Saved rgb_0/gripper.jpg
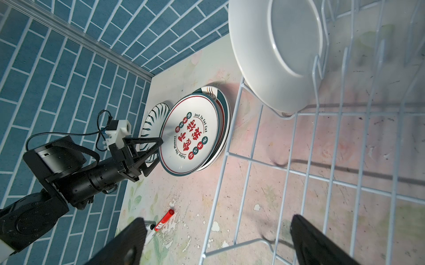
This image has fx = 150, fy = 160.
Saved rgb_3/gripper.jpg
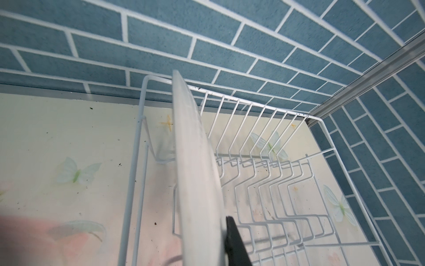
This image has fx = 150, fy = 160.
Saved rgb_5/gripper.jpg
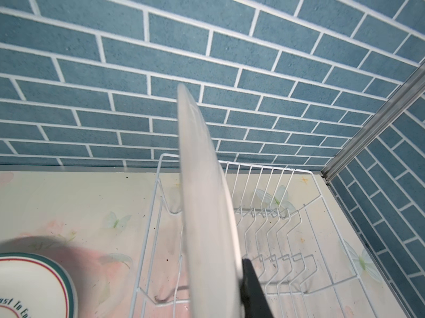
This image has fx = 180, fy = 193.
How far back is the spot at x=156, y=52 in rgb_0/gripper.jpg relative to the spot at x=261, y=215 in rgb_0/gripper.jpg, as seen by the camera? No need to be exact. 34 cm
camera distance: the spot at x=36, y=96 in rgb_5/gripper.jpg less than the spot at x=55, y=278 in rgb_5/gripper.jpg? nope
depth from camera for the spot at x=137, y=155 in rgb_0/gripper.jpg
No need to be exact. 32 cm
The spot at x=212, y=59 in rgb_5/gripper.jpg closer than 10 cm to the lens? nope
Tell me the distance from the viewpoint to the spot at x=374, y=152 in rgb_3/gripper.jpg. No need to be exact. 42 cm
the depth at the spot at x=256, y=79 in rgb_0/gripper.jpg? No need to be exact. 17 cm
